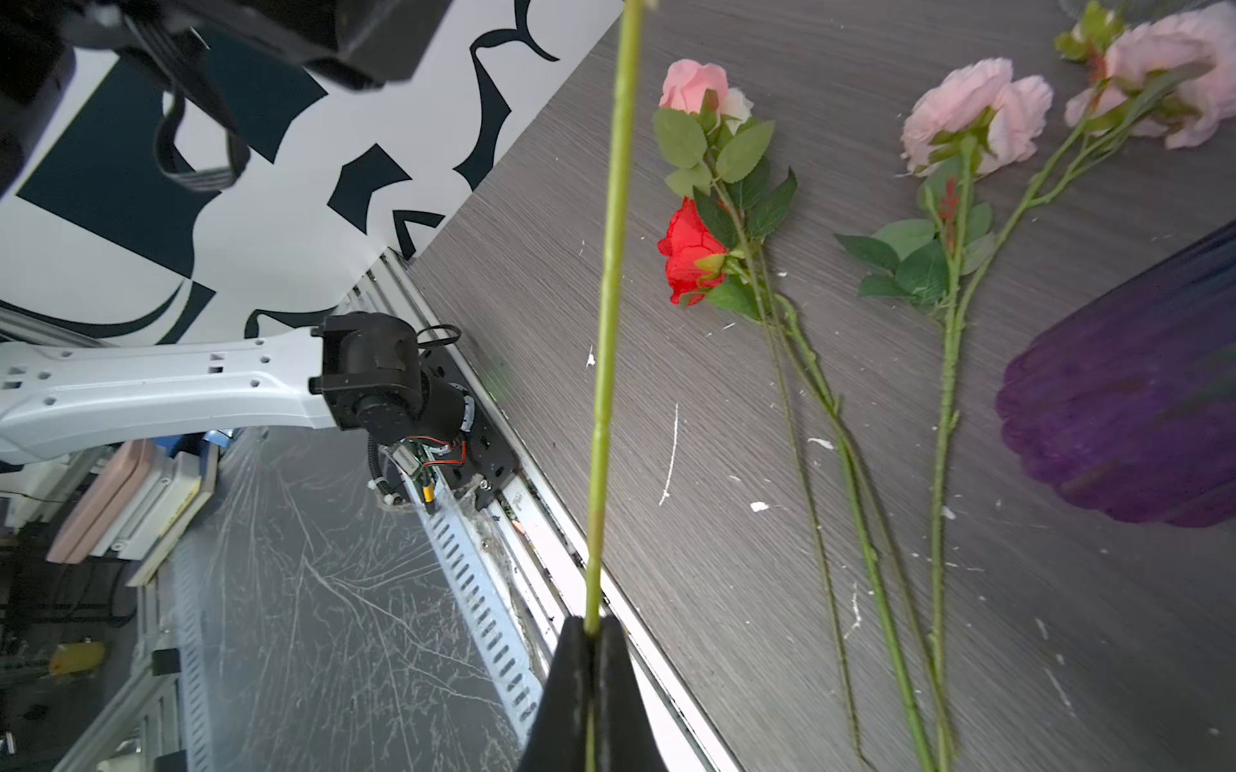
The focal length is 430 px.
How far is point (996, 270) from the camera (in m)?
0.292
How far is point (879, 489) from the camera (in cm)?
28.3
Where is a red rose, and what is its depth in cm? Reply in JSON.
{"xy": [689, 245], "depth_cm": 35.2}
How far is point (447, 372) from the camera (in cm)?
48.6
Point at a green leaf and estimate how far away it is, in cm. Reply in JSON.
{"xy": [680, 135], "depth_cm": 36.0}
